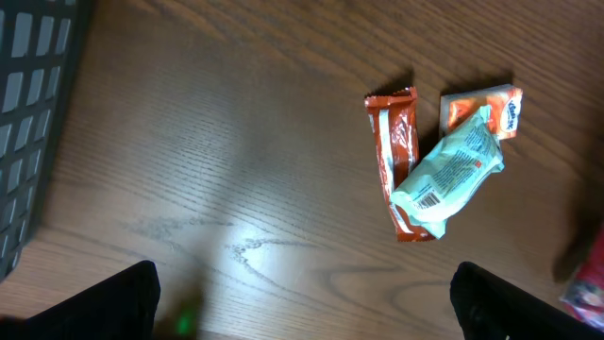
- L/R of the pale green packet w.r.t. gripper: Right.
- measured depth of the pale green packet: 0.290 metres.
